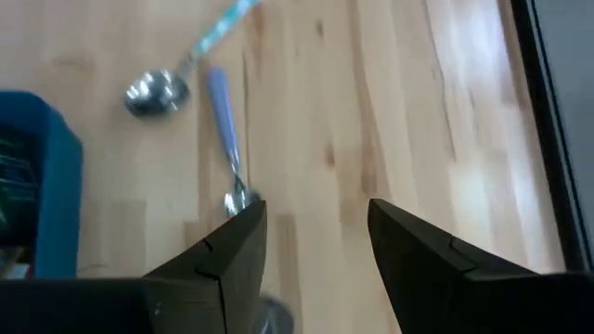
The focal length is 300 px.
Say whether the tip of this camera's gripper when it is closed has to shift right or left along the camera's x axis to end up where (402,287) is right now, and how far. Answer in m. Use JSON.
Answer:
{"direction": "right", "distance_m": 0.018}

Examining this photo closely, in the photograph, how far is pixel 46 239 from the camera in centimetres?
19.7

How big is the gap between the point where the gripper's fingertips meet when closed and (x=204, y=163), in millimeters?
195

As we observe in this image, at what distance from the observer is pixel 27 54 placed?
25.9cm

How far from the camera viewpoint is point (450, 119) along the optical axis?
0.35 metres

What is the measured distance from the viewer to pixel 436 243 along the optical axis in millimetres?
71

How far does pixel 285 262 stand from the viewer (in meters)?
0.28

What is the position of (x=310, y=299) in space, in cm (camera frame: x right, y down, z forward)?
(1.3, 12.4, 28.0)

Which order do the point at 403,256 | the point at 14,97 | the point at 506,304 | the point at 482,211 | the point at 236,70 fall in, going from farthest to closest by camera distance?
the point at 482,211 > the point at 236,70 > the point at 14,97 > the point at 403,256 > the point at 506,304

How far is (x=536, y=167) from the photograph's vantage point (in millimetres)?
365

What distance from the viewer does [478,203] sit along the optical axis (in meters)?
0.34

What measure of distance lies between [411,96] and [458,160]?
0.09 m

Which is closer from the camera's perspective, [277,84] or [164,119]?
[164,119]

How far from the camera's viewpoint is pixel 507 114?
0.37m

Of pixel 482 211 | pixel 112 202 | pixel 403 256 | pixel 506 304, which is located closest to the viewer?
pixel 506 304

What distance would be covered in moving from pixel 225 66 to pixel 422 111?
0.22 m

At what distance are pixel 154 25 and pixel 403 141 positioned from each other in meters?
0.28

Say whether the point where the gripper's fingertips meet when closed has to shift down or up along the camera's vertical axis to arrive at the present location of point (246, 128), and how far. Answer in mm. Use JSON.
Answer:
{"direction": "up", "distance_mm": 55}

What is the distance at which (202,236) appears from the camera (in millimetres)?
268

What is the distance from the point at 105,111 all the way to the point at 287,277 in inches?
8.70

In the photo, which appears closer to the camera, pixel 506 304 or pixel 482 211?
pixel 506 304

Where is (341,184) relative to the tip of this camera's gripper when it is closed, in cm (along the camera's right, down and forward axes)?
(3.5, 0.0, 19.6)

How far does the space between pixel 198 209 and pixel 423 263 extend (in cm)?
23.3

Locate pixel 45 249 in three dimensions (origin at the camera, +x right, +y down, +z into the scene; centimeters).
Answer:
(-16.3, 5.4, 19.5)

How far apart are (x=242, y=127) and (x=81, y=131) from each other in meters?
0.14

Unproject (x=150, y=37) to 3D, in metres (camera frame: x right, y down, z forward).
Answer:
(-0.138, -0.122, 0.286)

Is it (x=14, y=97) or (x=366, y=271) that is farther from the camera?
(x=366, y=271)
